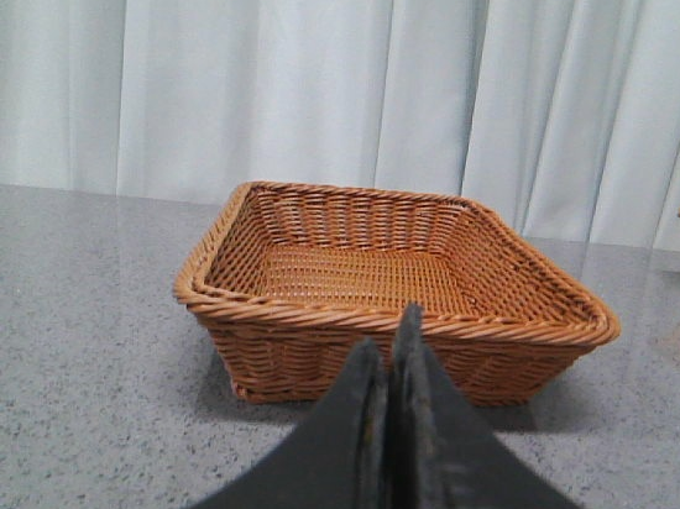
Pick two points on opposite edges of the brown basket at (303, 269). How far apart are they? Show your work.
Actual size ≈ 24.1 cm
Opposite edges: (174, 291), (592, 295)
Size in the image = √((592 − 174)² + (295 − 291)²) = 418 px
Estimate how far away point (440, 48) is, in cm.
74.2
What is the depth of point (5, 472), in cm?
25.6
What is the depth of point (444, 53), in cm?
74.5
